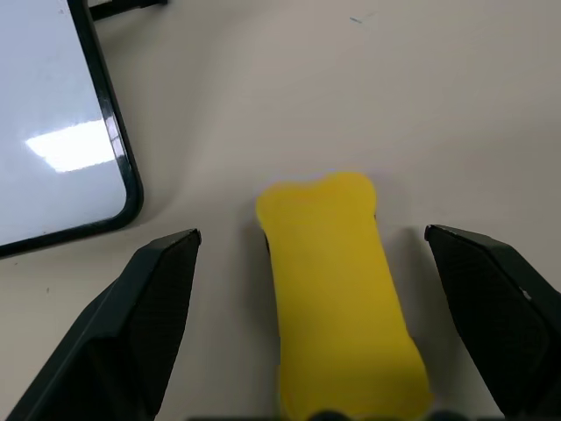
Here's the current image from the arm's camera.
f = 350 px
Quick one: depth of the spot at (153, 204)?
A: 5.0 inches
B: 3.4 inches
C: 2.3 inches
A: 5.0 inches
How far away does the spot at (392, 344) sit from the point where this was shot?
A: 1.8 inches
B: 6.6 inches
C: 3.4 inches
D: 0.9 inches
C: 3.4 inches
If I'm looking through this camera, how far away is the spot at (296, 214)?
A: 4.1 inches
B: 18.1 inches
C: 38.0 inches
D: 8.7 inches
A: 4.1 inches
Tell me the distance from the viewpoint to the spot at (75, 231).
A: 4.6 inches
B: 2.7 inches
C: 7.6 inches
A: 4.6 inches
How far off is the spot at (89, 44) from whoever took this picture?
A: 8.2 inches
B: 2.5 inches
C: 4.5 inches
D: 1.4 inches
C: 4.5 inches
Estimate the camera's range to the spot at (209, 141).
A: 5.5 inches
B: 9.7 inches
A: 5.5 inches
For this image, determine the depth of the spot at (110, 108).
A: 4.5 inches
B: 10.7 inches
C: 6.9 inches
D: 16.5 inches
A: 4.5 inches
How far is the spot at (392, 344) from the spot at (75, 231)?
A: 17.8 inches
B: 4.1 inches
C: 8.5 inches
B: 4.1 inches
